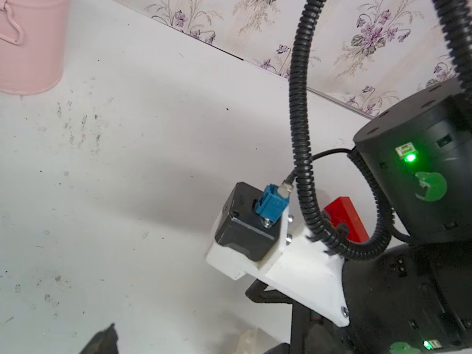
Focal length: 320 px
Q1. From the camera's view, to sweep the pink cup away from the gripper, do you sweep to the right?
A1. no

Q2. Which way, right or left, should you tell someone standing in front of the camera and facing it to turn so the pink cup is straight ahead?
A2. right

